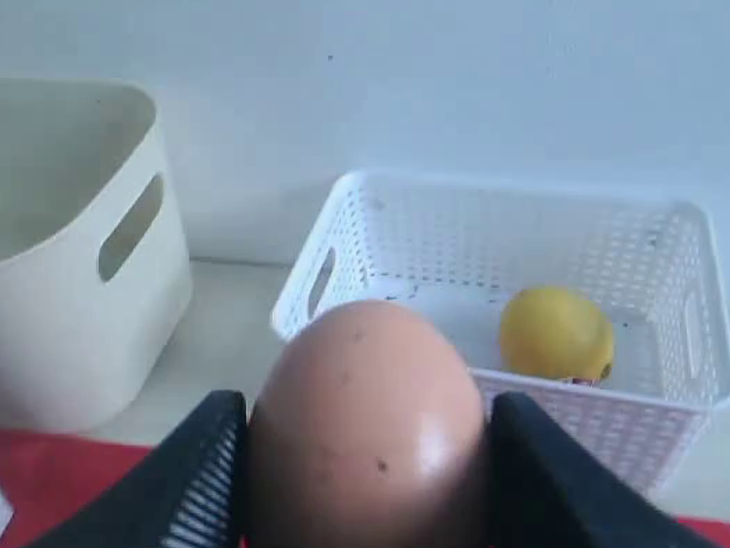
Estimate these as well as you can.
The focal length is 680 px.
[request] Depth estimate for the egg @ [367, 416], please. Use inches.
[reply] Around 3.8 in.
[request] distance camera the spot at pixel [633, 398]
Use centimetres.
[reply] Roughly 29.4 cm from the viewpoint.
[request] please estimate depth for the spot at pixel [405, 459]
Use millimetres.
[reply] Roughly 95 mm from the viewpoint.
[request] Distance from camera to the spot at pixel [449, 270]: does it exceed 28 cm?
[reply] Yes
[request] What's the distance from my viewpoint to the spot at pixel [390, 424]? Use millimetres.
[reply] I'd say 97 mm.
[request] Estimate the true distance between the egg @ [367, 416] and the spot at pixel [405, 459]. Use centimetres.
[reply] Roughly 0.8 cm.
